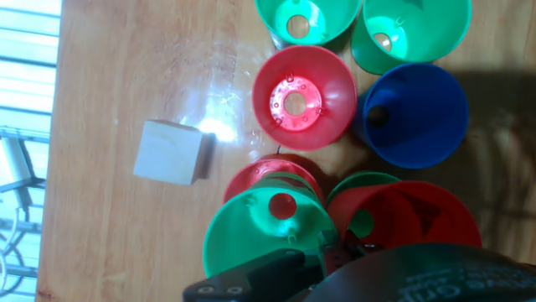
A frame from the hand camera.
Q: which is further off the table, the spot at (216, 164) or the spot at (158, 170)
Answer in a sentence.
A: The spot at (158, 170) is higher.
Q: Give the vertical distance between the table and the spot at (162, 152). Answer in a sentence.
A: It's 52 millimeters up.
